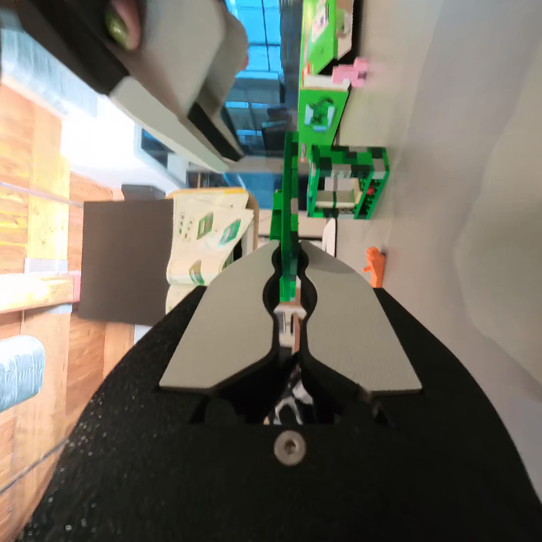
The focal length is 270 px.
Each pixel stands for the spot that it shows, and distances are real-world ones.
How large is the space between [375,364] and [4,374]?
2573 mm

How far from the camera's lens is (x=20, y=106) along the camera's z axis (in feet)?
8.798

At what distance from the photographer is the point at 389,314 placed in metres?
0.083

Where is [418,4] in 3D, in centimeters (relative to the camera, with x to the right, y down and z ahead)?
(10.2, -18.3, 17.1)

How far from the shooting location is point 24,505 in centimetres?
291.2

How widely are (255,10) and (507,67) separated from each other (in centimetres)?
566.0

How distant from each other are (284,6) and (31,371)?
5102 mm

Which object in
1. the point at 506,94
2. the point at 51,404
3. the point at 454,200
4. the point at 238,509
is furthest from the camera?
the point at 51,404

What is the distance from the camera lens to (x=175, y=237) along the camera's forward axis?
1.916 ft

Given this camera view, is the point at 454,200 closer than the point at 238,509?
No

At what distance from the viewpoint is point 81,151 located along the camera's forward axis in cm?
281.9

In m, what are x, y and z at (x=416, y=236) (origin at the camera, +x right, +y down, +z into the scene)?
(0.094, -0.022, 0.164)

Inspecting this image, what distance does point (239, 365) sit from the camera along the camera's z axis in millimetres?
70

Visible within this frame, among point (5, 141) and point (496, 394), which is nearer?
point (496, 394)

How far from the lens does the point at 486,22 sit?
10.6cm

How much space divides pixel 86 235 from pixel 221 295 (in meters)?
0.736

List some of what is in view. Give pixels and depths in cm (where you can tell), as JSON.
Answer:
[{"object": "green lego plate", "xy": [288, 206], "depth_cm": 10.6}, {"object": "instruction booklet", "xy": [207, 237], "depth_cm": 52.5}, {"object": "green checkered block build", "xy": [348, 182]}]

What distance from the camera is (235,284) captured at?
9.8 centimetres
